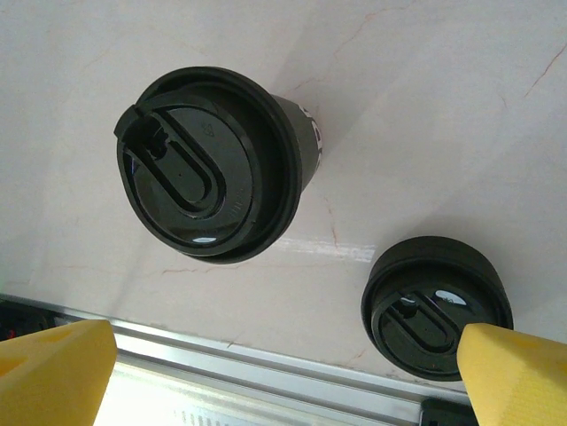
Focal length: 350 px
**Say how the jaws should travel, in their own frame, to arrive at the coffee cup at x=208, y=163.
a: right by 3.2 cm, then down by 2.7 cm, then forward by 6.5 cm
b: right by 3.2 cm, then up by 2.7 cm, then forward by 6.5 cm
c: left by 3.2 cm, then down by 2.7 cm, then forward by 6.5 cm
d: left by 3.2 cm, then up by 2.7 cm, then forward by 6.5 cm**
d

